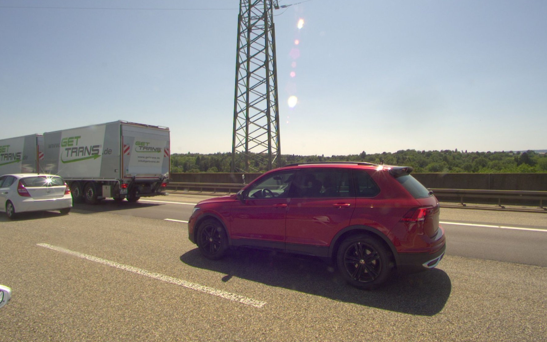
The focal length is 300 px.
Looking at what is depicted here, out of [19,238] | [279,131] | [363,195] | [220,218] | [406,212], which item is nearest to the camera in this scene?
[406,212]

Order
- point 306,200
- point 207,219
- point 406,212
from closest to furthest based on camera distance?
point 406,212 < point 306,200 < point 207,219

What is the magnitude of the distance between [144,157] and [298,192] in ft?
37.9

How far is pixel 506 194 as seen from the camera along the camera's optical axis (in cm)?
1192

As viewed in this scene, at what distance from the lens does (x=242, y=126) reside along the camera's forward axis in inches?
2022

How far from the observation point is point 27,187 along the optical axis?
1021 centimetres

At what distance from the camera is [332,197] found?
4204 mm

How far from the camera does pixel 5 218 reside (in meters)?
10.2

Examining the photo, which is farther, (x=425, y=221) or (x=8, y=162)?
(x=8, y=162)

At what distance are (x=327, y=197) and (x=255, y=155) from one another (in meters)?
43.3

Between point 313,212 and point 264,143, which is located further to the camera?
point 264,143

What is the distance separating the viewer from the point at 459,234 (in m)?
7.42

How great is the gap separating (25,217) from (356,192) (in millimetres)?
11321

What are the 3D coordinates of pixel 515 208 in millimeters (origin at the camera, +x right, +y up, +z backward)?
(9587, -1431, -11767)

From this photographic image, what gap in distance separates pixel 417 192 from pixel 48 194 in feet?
38.7

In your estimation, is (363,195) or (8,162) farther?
(8,162)

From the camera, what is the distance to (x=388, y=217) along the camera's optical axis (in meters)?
3.72

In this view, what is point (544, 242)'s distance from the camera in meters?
6.52

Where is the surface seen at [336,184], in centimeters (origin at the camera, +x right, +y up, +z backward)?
(88, -17, -419)

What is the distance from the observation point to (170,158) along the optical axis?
1517cm

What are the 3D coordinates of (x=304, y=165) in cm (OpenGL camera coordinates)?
(48, 9, -471)

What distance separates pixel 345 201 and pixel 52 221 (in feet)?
31.2

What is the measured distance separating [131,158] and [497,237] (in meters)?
13.3
